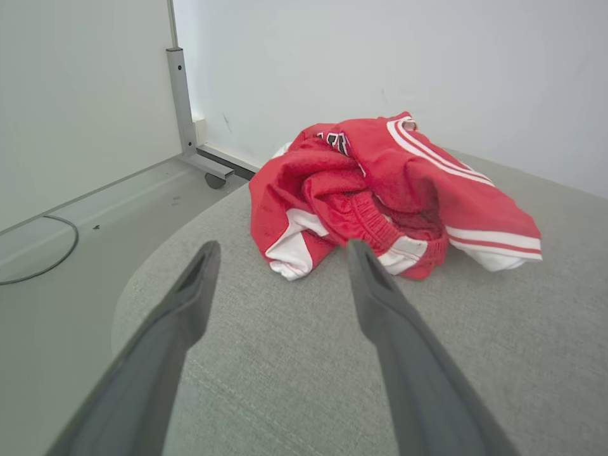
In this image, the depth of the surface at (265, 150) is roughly 36.5 in.
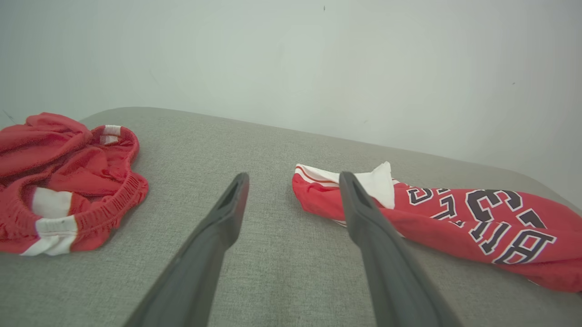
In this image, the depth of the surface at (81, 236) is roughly 6.4 in.
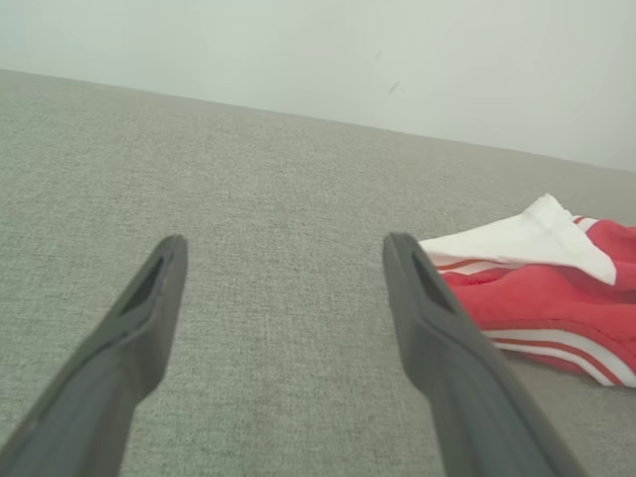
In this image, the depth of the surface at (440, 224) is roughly 12.9 in.
